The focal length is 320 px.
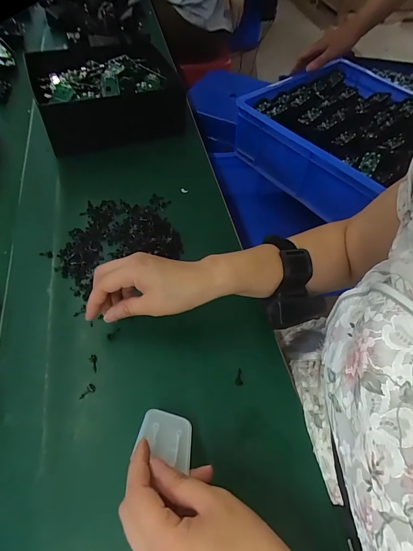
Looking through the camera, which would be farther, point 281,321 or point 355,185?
point 355,185

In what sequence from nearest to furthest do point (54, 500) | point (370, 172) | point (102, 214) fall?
1. point (54, 500)
2. point (102, 214)
3. point (370, 172)

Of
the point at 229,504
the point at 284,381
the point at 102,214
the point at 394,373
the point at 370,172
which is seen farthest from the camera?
the point at 370,172

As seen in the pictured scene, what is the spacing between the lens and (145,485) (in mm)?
212

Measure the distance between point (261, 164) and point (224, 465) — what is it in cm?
66.1

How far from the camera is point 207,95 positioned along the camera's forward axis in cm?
93.3

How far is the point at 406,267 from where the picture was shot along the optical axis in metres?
0.219

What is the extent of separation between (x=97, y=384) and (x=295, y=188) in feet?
1.980

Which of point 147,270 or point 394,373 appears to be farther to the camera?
point 147,270

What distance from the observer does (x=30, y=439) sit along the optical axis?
295 millimetres

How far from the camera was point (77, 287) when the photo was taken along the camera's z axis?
0.388 m

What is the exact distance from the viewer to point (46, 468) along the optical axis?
11.20 inches

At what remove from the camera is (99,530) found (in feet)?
0.876

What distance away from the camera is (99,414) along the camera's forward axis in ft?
1.044

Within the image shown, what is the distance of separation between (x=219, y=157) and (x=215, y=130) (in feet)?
0.585

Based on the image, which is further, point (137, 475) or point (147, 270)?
point (147, 270)

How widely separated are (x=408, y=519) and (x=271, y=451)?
169 mm

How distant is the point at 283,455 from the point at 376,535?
144mm

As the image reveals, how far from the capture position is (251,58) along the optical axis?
60.42 inches

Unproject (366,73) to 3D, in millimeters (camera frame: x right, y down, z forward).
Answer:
(405, -510, 817)

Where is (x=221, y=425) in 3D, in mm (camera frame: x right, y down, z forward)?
(15, 148, 319)

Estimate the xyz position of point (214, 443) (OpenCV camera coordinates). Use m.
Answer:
(0.007, 0.161, 0.310)

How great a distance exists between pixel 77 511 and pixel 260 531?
0.539ft
